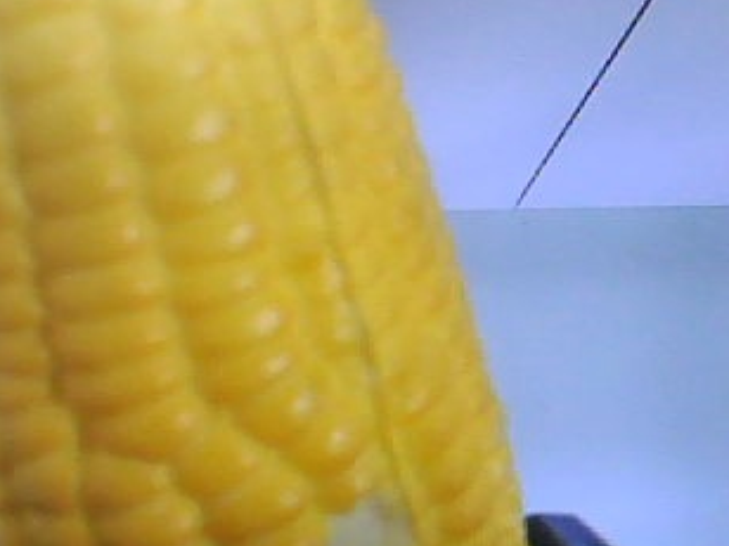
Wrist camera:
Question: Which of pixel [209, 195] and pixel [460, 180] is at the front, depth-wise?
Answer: Pixel [209, 195]

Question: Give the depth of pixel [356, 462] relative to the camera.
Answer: 3.4 in

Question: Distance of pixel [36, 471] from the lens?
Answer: 3.3 in

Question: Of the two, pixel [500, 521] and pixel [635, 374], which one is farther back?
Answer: Pixel [635, 374]

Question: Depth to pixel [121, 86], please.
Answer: 3.2 in

